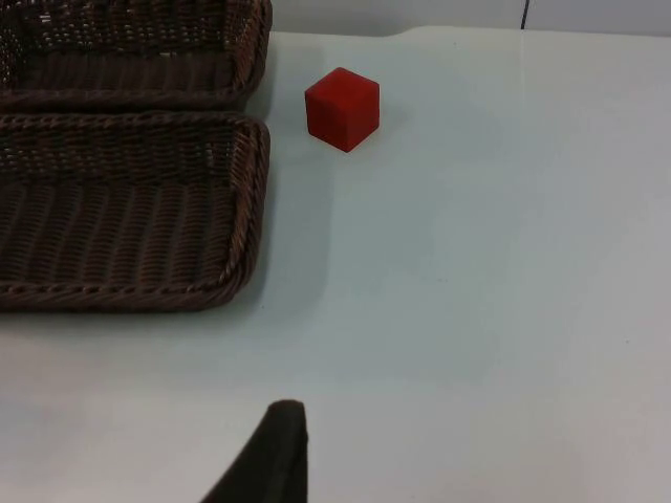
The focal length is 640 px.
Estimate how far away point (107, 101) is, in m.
0.541
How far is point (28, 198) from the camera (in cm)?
54.8
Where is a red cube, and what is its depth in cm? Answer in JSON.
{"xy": [342, 108], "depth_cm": 55.9}
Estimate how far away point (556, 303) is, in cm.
47.5
